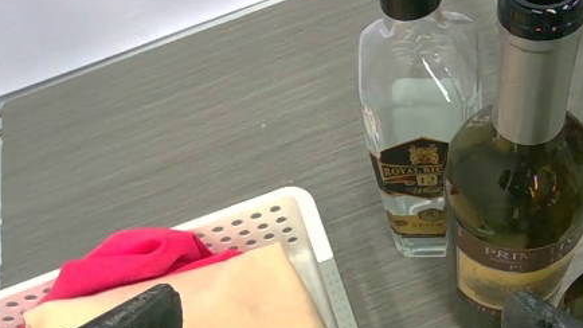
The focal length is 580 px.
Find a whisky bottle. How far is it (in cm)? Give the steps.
Position in the image: (417, 106)
Edges: (357, 81), (481, 81)
Apparent size = 481 - 357 = 124 px
Physical size ≈ 6.5 cm
Distance from the camera = focal length × physical size / apparent size = 580 × 6.5 / 124 = 30.4 cm
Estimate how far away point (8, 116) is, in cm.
62.4
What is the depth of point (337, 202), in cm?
50.0
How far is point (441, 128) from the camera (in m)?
0.31
